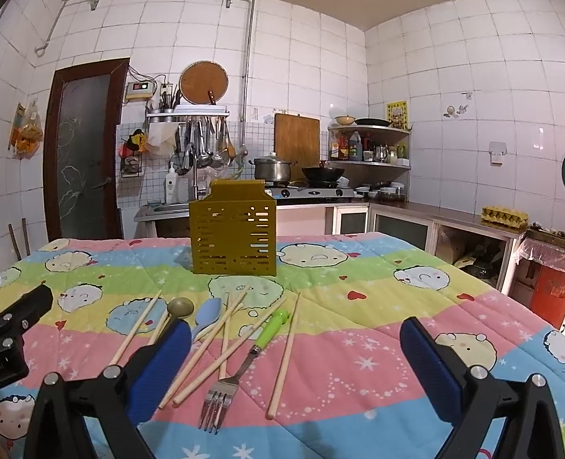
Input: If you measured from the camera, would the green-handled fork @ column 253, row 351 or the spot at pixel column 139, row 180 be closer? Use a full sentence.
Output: In the depth comparison of the green-handled fork @ column 253, row 351 and the spot at pixel column 139, row 180, the closer one is the green-handled fork @ column 253, row 351.
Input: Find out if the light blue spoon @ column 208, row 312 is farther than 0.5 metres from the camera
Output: No
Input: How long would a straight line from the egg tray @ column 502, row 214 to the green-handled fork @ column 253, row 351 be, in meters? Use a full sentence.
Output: The 3D distance between the egg tray @ column 502, row 214 and the green-handled fork @ column 253, row 351 comes to 1.611 metres.
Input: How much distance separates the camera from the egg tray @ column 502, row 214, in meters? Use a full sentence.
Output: The egg tray @ column 502, row 214 appears at a camera distance of 1.083 metres.
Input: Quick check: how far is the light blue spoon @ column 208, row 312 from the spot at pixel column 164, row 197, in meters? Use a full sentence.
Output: The Euclidean distance from the light blue spoon @ column 208, row 312 to the spot at pixel column 164, row 197 measures 1.591 metres.
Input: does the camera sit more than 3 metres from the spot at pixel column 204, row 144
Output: No
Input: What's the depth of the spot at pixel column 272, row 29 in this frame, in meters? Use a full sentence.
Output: In this image, the depth of the spot at pixel column 272, row 29 is roughly 1.717 metres.
